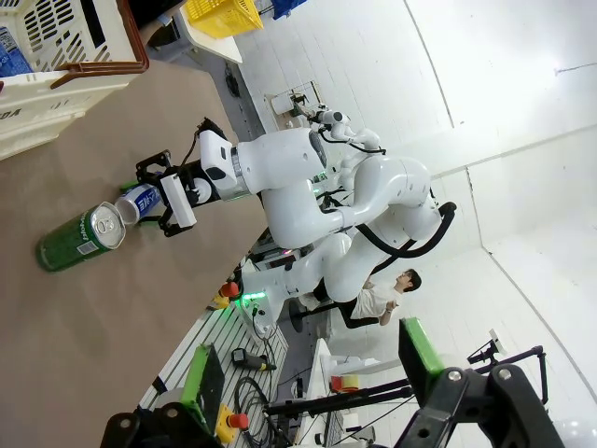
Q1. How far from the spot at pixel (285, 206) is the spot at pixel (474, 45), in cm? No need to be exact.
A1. Roughly 441 cm

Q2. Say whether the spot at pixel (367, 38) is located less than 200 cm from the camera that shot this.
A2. No

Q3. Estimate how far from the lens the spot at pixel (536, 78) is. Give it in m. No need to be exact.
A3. Roughly 3.34 m

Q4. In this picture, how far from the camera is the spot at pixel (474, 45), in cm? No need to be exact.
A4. Roughly 344 cm

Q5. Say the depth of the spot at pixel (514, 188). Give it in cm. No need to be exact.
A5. Roughly 406 cm

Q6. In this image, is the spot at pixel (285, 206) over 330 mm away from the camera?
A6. Yes

